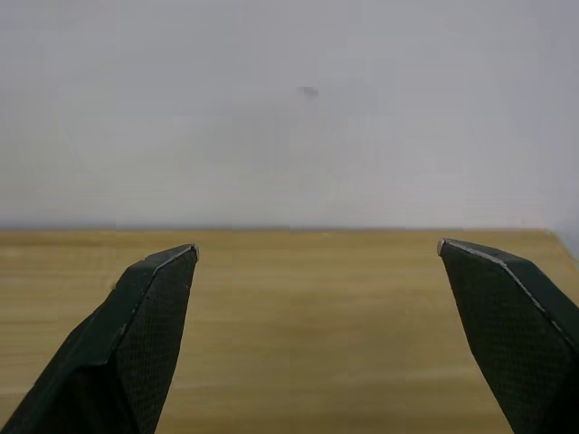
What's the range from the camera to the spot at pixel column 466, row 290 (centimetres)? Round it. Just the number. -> 9
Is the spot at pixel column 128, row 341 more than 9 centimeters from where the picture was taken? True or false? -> False.
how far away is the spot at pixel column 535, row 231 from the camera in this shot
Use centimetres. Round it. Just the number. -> 26
